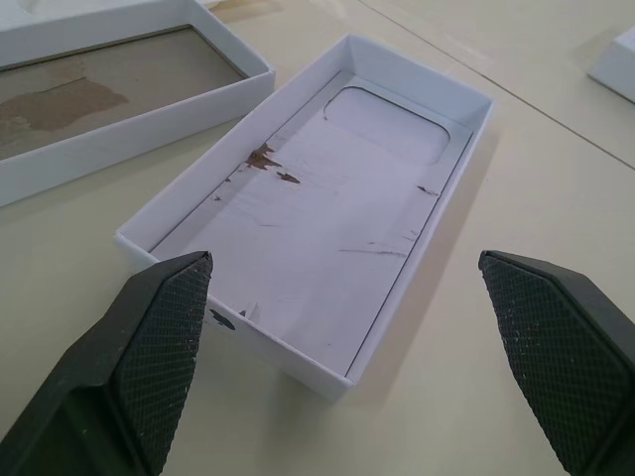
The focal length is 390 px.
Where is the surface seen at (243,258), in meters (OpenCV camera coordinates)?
(-0.030, 0.009, 0.172)

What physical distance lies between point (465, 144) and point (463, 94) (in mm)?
29

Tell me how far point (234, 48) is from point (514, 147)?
0.19 metres

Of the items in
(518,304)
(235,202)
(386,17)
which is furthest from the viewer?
(386,17)

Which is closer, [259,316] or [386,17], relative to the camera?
[259,316]

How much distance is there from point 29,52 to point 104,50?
3.9 cm

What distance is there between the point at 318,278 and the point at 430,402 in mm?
66

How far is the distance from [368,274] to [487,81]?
8.32 inches

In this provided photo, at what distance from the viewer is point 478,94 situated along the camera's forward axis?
0.739 ft

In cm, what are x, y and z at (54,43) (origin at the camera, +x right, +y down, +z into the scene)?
(-14.4, -10.8, 21.5)

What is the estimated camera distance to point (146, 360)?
0.07 m

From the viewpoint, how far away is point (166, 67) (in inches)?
9.26

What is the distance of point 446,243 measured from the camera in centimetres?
19.3

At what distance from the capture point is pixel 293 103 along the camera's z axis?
22.1 cm

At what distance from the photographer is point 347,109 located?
246mm

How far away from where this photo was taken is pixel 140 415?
61mm

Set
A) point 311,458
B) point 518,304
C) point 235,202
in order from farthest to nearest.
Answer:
point 235,202
point 311,458
point 518,304

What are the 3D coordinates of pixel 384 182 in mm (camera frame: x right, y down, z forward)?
(39, -30, 212)

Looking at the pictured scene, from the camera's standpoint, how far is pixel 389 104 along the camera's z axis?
0.25 metres

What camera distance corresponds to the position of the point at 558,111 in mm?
284

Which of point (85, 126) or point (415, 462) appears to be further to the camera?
point (85, 126)

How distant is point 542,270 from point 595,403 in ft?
0.08

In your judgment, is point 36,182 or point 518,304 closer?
point 518,304
